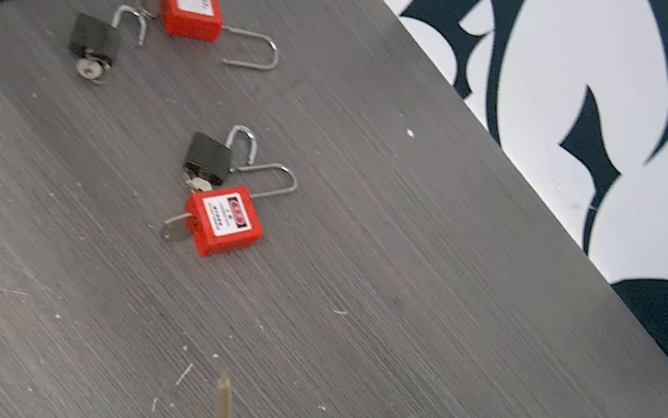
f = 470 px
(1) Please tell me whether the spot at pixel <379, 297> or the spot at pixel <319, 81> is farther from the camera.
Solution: spot at pixel <319, 81>
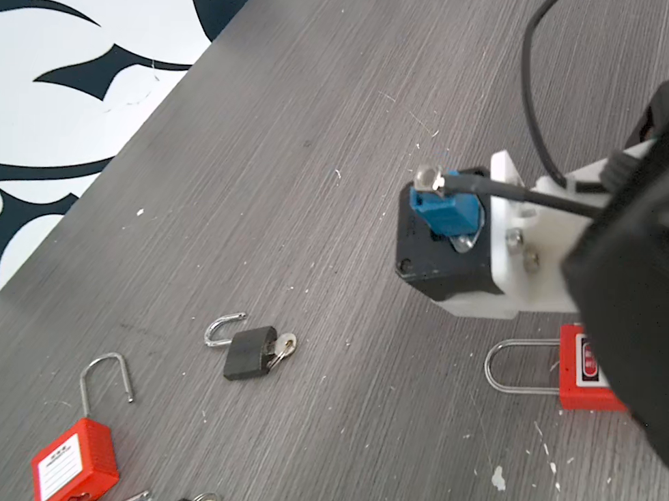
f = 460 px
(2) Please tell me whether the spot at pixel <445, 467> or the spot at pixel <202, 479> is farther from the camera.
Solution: spot at pixel <202, 479>
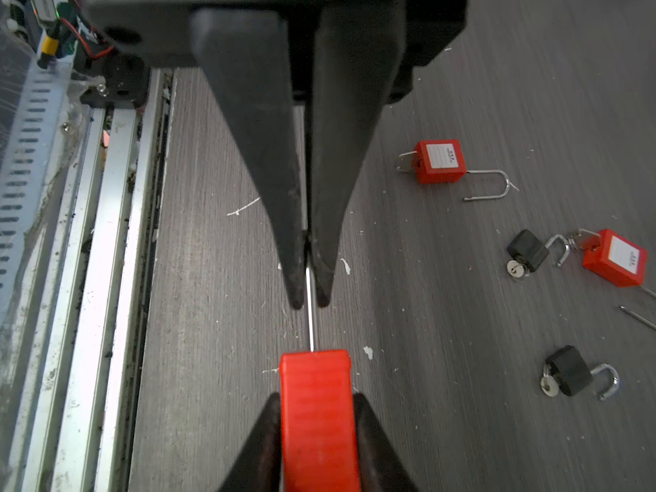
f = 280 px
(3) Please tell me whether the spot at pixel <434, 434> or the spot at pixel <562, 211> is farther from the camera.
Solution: spot at pixel <562, 211>
